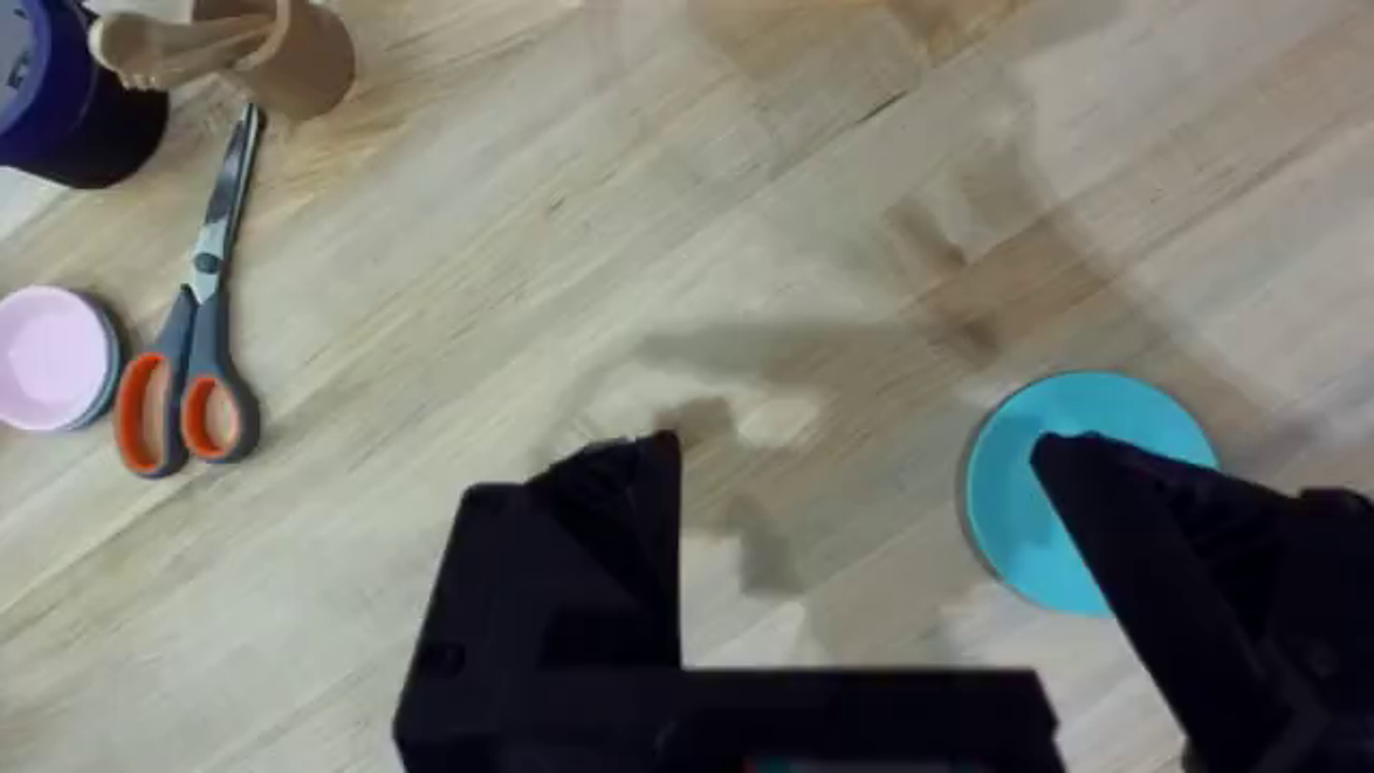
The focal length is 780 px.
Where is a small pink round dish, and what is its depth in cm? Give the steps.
Position in the image: (59, 344)
Edge pixels: (60, 290), (60, 430)
Span in the image = 430 - 290 = 140 px
True span ~ 7.6 cm
Distance = focal length * true span / span in the image = 780 * 7.6 / 140 = 42.3 cm
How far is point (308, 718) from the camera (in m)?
0.42
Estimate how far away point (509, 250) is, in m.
0.42
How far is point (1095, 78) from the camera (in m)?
0.39
